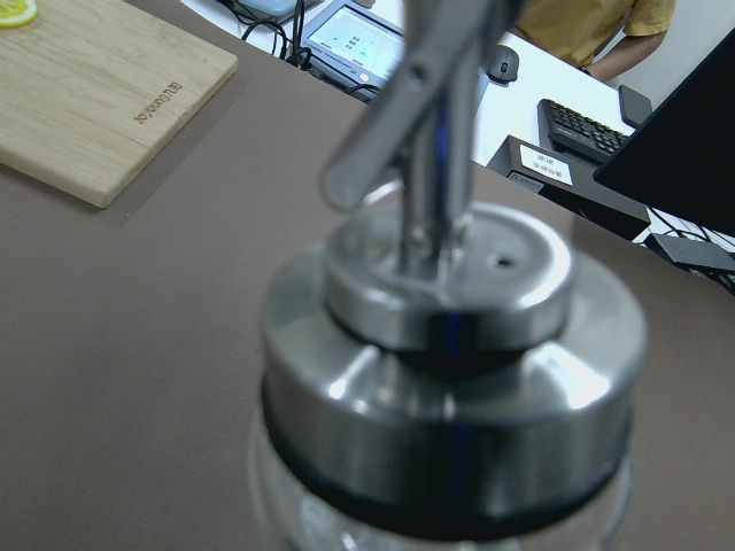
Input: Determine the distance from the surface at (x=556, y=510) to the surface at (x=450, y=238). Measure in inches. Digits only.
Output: 3.5
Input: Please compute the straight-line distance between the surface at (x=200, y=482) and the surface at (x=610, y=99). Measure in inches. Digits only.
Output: 45.3
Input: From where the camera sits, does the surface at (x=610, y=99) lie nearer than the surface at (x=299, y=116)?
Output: No.
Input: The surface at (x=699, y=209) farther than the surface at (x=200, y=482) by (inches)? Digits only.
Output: 13.1
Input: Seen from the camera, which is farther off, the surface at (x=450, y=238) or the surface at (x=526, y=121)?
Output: surface at (x=526, y=121)
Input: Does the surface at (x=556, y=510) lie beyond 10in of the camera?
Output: No.
